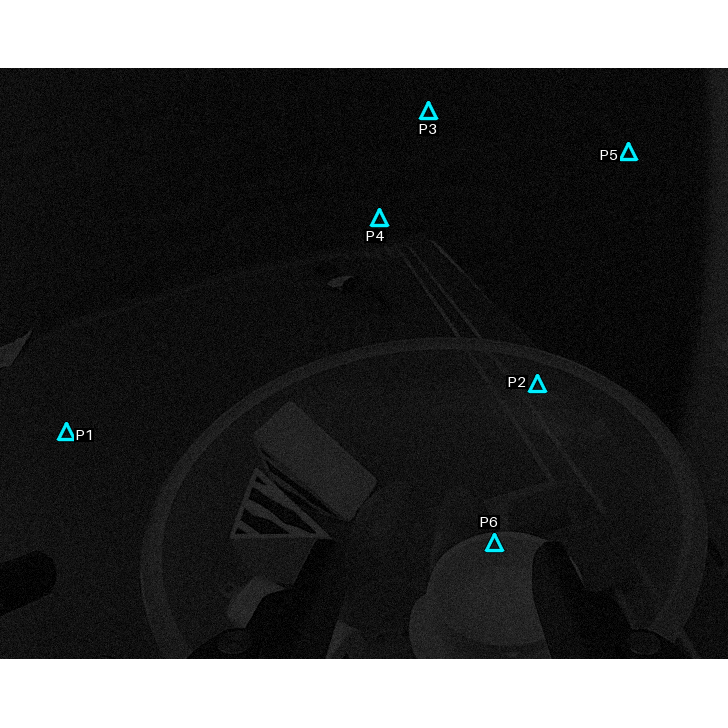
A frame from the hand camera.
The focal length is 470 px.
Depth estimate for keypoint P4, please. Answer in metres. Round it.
0.65
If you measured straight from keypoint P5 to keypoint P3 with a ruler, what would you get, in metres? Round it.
0.32
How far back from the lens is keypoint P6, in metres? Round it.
0.16
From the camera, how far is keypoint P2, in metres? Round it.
0.25
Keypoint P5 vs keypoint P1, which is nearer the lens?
keypoint P1
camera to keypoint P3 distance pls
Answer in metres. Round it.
0.59
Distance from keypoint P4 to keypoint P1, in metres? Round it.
0.49
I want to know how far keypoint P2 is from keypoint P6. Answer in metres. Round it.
0.12
